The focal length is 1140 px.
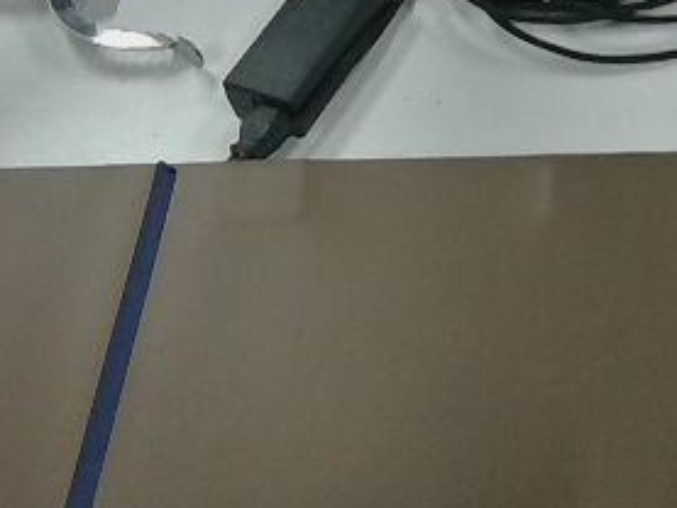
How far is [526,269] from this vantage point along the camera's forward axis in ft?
1.426

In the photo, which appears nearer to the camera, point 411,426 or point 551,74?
point 411,426

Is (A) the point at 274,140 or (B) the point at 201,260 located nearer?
(B) the point at 201,260

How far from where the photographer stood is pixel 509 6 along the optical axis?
0.613 m

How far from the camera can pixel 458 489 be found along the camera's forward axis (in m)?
0.393

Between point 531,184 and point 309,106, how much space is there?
16.8cm

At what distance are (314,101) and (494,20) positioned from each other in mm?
113

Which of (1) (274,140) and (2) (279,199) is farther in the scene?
(1) (274,140)

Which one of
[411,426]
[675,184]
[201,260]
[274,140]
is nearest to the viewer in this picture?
[411,426]

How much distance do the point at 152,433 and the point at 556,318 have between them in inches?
6.04

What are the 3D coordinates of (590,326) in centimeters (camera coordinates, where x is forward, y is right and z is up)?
(41.6, 9.2, -2.6)

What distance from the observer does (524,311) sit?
425 mm

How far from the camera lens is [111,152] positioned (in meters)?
0.621

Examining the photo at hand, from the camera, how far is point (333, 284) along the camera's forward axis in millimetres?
450

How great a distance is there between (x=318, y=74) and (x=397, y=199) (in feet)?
0.471

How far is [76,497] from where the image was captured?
16.63 inches

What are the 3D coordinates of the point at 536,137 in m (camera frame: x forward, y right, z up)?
(0.568, 0.100, 0.058)

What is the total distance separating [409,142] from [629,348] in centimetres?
20.9

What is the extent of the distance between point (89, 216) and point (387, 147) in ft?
0.533

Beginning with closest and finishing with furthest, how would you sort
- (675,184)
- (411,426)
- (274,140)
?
(411,426) → (675,184) → (274,140)

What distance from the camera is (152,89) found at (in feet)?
2.110

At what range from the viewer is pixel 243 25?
0.659m

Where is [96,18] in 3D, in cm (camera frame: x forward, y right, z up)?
(68.9, -14.7, 14.3)
